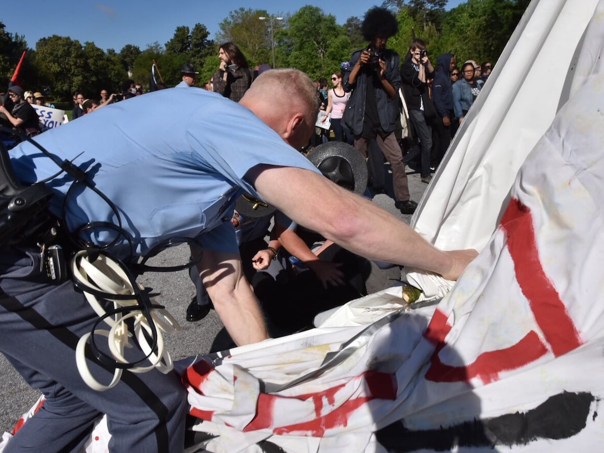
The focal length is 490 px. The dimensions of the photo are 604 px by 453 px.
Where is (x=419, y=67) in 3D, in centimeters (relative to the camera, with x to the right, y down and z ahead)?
(154, -206, 641)

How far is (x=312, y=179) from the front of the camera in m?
1.23

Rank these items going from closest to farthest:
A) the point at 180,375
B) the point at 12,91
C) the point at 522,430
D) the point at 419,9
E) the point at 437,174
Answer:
the point at 522,430, the point at 180,375, the point at 437,174, the point at 12,91, the point at 419,9

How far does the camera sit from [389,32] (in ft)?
17.2

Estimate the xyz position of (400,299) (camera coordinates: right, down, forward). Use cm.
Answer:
(36, 27, 180)

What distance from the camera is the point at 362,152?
18.3 ft

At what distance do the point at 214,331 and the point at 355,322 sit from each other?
1.41m

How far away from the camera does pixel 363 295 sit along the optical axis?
2.44m

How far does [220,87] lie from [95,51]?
158 ft

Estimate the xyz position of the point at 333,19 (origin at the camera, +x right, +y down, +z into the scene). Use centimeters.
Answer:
(288, -1863, 4492)

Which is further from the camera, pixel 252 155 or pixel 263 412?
pixel 263 412

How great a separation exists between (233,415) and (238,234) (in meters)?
1.61

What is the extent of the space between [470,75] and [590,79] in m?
7.03

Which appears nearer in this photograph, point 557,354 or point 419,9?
point 557,354

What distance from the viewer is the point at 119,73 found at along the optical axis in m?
54.1

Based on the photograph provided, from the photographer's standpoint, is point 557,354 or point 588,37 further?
point 588,37

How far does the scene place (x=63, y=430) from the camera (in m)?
1.56

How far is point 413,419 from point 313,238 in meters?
1.87

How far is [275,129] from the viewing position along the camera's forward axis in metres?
1.54

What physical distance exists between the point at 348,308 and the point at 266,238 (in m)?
2.88

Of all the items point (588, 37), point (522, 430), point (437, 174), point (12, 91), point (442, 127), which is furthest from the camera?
point (12, 91)

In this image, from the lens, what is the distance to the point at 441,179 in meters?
2.08

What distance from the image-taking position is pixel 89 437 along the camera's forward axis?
5.46 feet
